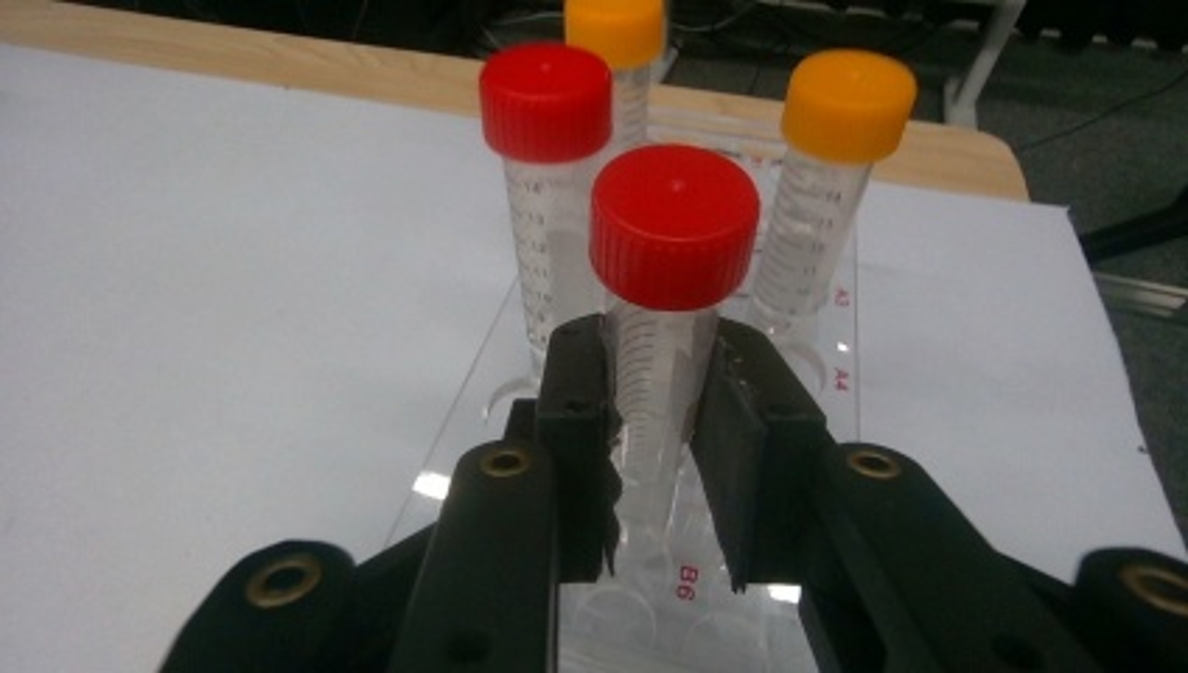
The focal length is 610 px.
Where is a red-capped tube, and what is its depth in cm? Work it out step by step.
Position in the image: (668, 281)
Edges: (592, 228), (755, 228)
Span in pixels = 755 - 592 = 163 px
Physical span ≈ 1.6 cm
Distance from the camera = focal length * physical span / span in pixels = 610 * 1.6 / 163 = 6.0 cm
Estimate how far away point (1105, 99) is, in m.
1.518
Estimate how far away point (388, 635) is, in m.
0.063
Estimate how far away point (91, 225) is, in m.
0.268
